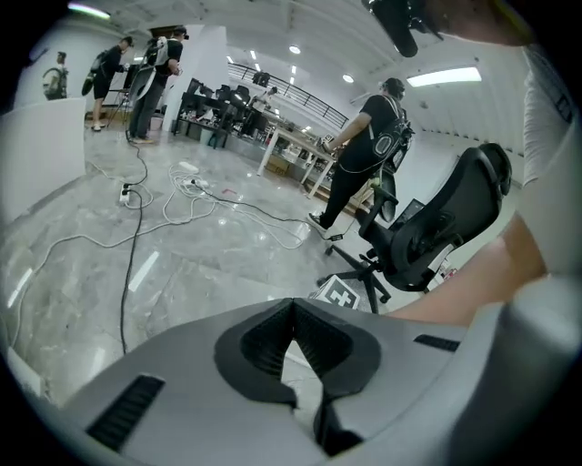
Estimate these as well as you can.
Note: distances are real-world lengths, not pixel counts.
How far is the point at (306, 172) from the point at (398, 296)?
Roughly 2931 mm in a straight line.
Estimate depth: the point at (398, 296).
1186 mm.
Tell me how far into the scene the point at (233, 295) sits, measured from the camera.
Looks like 506 mm.
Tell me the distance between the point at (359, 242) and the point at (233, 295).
Roughly 1889 mm.
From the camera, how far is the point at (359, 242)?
The point at (359, 242) sits about 1915 mm away.
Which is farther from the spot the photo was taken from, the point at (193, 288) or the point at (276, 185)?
Farther: the point at (276, 185)
